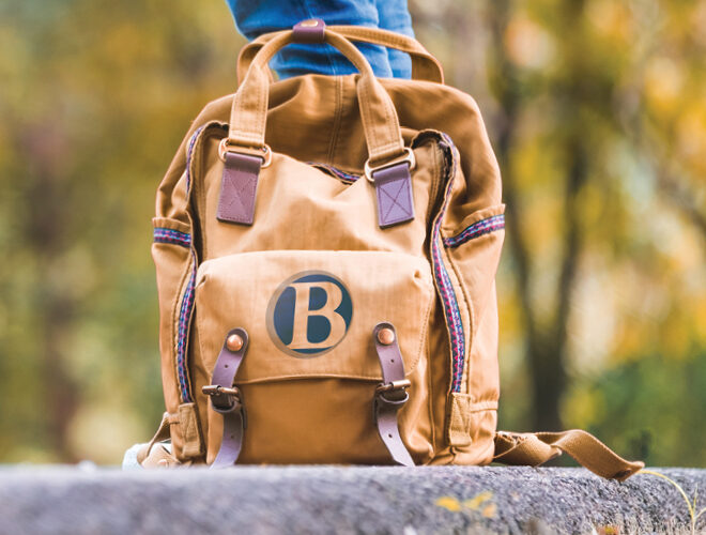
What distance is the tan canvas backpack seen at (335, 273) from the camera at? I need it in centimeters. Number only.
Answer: 107.9
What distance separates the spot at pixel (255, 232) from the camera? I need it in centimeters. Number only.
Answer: 114.4
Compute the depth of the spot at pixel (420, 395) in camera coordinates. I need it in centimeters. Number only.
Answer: 110.2
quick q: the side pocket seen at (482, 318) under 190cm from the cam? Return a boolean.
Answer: True
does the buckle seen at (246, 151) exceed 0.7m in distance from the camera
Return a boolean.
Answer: True
